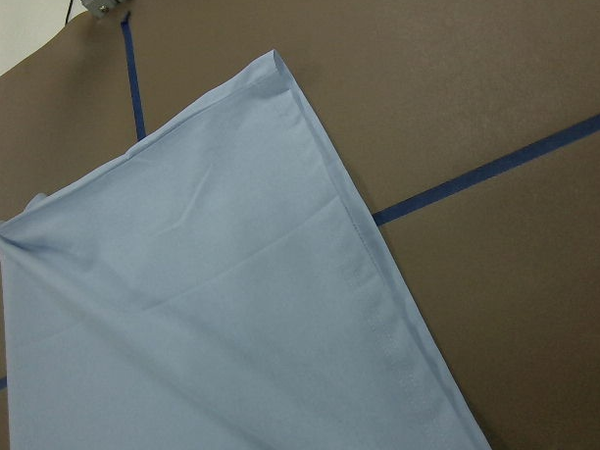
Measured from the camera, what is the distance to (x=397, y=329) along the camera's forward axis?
0.285 m

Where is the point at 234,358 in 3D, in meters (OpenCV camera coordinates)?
(-0.046, 0.095, 0.323)

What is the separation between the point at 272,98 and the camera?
388 millimetres

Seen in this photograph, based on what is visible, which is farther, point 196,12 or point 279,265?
point 196,12

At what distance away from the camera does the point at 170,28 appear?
47.6 cm

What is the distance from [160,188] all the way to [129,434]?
0.661 feet

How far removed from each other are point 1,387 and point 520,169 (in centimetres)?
46.6

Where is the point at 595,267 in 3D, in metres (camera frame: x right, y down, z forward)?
(0.165, 0.024, 0.254)

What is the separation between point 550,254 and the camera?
265 millimetres

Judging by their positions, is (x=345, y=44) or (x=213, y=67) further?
(x=213, y=67)

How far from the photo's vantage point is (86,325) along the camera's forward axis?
390mm

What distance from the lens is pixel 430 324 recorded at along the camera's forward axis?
0.919ft

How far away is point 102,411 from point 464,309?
283 mm

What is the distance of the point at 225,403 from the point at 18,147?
1.325 feet

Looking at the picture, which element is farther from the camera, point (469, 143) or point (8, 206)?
point (8, 206)

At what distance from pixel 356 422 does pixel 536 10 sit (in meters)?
0.304

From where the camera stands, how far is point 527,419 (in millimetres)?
244

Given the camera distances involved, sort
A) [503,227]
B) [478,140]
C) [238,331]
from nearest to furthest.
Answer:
[503,227]
[478,140]
[238,331]

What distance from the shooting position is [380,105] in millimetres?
343

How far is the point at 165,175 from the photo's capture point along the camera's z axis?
41.1cm

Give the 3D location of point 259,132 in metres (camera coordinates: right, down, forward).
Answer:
(-0.034, -0.078, 0.383)

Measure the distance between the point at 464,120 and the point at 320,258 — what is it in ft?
0.453

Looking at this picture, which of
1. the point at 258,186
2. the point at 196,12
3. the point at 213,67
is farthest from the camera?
the point at 196,12
